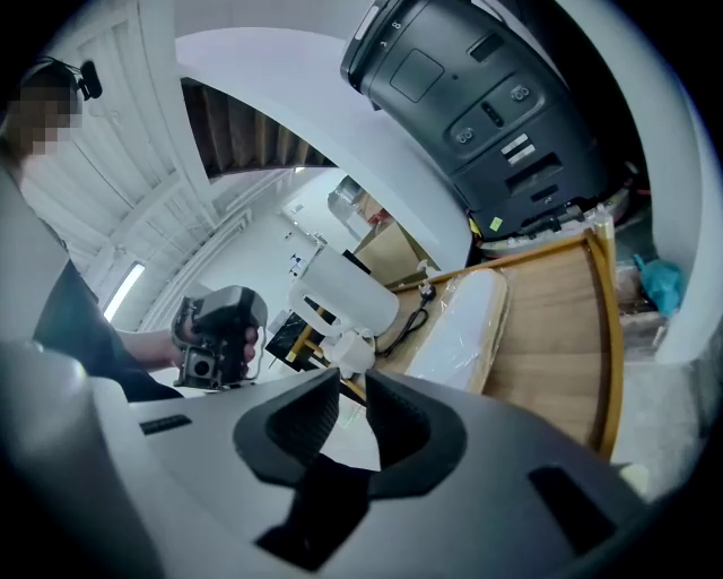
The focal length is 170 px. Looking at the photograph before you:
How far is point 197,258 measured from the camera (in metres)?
2.020

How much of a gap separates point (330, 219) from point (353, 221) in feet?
6.788

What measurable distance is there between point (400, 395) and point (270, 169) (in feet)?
8.688

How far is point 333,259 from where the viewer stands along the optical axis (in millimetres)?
388

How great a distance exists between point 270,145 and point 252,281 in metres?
2.047

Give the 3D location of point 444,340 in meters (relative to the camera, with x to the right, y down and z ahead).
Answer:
(0.127, 0.074, 0.219)

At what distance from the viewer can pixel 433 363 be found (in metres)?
0.205

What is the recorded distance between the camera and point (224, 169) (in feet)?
4.812

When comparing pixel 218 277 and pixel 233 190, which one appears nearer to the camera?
pixel 233 190

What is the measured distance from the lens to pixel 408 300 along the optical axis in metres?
0.426

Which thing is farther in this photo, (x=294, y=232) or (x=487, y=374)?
(x=294, y=232)

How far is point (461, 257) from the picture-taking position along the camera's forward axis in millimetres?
714

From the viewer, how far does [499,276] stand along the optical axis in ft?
0.707

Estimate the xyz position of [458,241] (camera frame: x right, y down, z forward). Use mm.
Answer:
(495, -225, 724)

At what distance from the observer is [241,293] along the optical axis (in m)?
0.138

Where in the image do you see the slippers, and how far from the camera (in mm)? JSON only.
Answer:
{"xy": [463, 328], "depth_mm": 204}

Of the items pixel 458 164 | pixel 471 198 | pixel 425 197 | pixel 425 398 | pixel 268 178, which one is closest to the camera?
pixel 425 398

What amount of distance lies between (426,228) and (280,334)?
681mm
